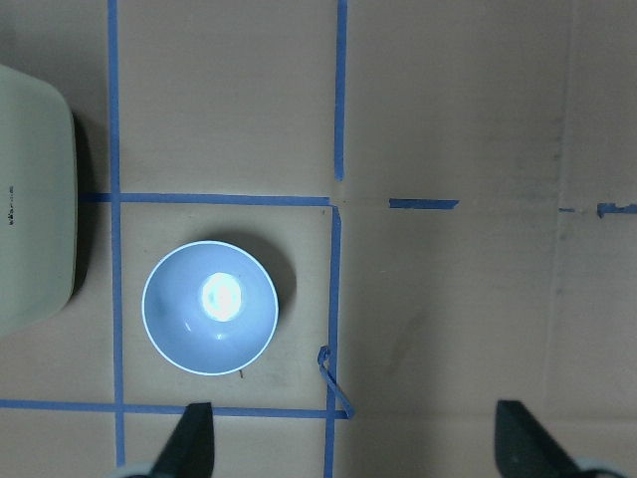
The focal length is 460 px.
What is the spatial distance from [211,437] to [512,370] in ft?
1.485

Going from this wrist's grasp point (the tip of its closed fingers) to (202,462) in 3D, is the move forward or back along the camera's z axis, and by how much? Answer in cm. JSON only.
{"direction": "back", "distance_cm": 3.0}

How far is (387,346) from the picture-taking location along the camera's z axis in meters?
0.513

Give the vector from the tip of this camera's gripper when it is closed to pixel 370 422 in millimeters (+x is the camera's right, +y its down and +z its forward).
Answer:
(42, 151, 361)

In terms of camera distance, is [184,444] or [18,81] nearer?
[184,444]

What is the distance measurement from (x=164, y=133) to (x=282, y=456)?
0.384 meters

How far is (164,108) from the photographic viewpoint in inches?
19.27

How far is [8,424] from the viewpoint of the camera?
528 millimetres

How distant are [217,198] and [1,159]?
0.195 metres

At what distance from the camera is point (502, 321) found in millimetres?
506

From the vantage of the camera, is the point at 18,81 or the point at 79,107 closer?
the point at 18,81

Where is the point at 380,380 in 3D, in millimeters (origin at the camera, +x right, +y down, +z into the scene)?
(65, 160, 517)

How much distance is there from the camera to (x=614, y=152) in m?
0.485

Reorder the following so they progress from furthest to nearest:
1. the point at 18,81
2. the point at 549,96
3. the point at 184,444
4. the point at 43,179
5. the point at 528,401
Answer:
1. the point at 528,401
2. the point at 549,96
3. the point at 43,179
4. the point at 18,81
5. the point at 184,444

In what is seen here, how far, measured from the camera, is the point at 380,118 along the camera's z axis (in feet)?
1.598

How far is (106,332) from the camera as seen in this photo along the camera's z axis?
1.698 feet

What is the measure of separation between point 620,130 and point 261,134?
0.379 m

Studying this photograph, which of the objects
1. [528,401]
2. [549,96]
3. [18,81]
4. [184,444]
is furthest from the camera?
[528,401]

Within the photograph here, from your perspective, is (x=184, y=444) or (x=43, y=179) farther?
(x=43, y=179)

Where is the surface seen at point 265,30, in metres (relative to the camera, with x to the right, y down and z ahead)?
(-0.060, -0.217, 0.480)

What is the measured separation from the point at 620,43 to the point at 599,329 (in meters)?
0.304

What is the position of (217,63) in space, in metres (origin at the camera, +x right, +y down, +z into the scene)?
(-0.111, -0.184, 0.484)

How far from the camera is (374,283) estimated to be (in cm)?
50.6

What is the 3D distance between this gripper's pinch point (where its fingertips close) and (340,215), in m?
0.349

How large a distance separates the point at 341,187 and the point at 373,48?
148mm

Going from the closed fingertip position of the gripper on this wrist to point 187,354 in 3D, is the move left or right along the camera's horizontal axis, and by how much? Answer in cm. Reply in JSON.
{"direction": "left", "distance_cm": 15.3}

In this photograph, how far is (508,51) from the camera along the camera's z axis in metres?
0.478
